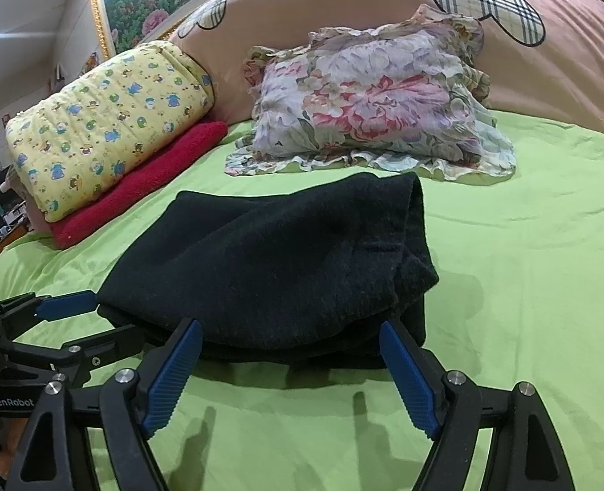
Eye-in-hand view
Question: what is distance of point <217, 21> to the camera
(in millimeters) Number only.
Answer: 428

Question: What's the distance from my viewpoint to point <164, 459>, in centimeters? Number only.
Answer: 11.8

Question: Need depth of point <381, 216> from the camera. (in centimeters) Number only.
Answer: 16.3

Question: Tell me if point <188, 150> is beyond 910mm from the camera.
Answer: Nope

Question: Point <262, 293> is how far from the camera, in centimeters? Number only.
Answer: 15.5

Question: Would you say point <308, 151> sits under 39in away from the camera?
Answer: Yep

